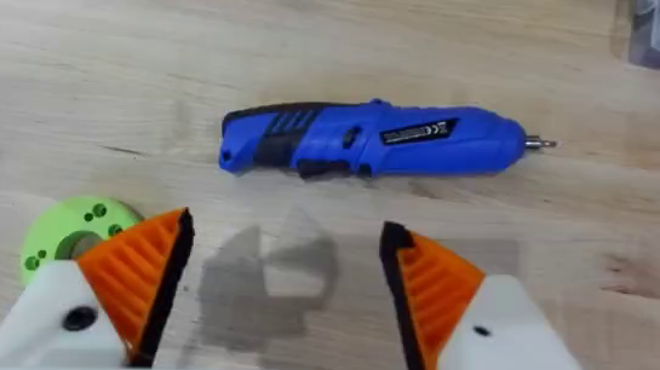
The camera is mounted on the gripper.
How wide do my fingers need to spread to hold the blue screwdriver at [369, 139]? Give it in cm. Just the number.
4.8
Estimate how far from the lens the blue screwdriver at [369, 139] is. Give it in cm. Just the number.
28.5
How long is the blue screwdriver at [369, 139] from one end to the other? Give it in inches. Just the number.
7.7
